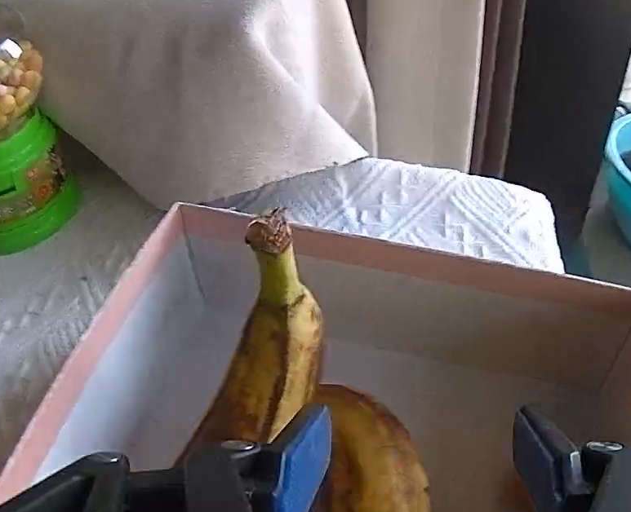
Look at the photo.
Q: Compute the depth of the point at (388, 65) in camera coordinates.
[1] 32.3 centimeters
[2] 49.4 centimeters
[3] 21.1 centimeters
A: 2
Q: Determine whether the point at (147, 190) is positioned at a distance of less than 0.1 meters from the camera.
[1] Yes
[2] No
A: 2
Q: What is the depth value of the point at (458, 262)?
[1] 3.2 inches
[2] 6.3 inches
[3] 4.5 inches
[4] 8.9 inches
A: 4
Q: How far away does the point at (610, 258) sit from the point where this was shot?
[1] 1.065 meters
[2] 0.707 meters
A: 1
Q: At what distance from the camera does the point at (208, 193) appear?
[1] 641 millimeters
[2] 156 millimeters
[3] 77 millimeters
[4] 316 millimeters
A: 4
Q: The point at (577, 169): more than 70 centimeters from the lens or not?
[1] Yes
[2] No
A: 1
